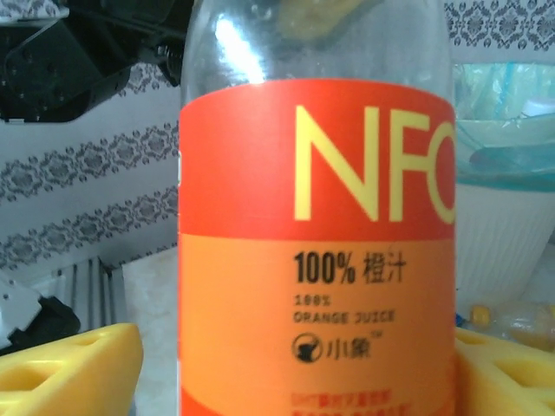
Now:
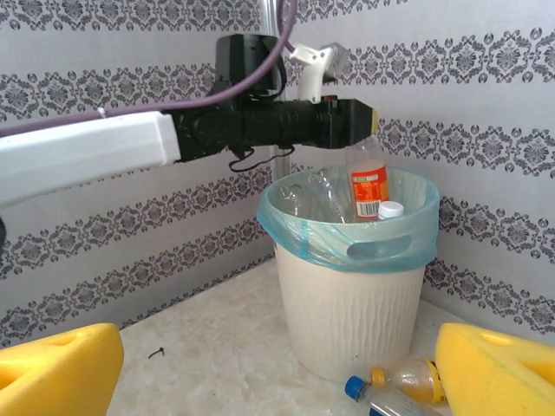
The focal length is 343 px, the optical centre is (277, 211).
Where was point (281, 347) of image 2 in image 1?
hidden
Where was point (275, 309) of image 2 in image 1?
hidden
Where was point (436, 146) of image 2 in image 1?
out of view
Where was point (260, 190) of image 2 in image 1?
hidden
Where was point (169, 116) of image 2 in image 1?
moved
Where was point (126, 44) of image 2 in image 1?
out of view
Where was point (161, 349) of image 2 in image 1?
hidden
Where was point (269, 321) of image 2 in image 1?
hidden
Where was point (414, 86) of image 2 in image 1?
out of view
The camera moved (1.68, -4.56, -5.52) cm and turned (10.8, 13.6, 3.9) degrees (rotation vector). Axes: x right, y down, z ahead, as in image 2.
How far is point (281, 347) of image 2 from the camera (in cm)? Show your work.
Same point in image 1: hidden, so can't triangulate
Depth ~ 63.7 cm
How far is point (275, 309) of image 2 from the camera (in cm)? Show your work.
Same point in image 1: hidden, so can't triangulate
Depth ~ 73.6 cm
